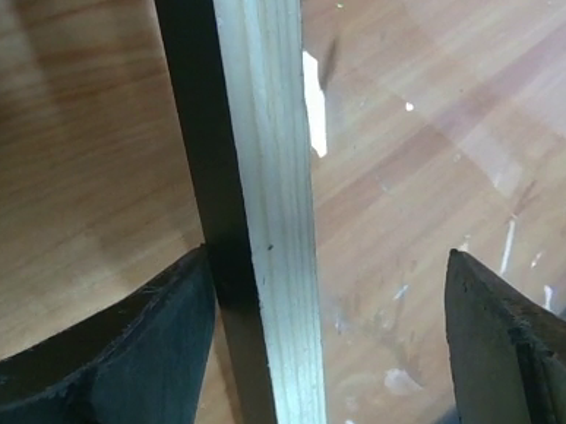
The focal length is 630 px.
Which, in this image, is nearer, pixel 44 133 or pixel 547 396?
pixel 547 396

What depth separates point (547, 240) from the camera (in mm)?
292

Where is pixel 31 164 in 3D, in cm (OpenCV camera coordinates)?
(-5.1, -1.0, 13.4)

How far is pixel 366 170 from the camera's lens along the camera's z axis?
195 millimetres

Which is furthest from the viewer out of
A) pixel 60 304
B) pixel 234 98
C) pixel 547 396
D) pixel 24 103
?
pixel 60 304

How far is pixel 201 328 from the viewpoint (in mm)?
131

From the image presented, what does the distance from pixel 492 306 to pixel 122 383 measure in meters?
0.060

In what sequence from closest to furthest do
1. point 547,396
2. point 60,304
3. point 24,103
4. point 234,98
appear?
point 547,396 < point 234,98 < point 24,103 < point 60,304

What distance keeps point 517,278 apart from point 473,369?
18.6 cm

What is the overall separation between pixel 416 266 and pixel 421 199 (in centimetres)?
2.8

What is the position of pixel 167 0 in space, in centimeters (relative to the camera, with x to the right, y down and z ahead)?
(-1.9, -3.5, 10.5)

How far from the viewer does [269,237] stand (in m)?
0.126

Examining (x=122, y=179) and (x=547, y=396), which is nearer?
(x=547, y=396)

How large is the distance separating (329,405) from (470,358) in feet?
0.409

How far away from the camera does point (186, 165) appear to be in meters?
0.156

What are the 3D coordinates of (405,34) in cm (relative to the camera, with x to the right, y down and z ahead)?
(3.6, -5.2, 18.1)

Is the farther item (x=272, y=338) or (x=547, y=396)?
(x=272, y=338)

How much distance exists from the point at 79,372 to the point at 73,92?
0.071m

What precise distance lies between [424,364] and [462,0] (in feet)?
0.496

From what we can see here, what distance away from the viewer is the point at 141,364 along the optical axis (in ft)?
0.299

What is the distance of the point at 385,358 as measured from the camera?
246 millimetres

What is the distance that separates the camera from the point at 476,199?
0.240 m

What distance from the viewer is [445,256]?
244mm
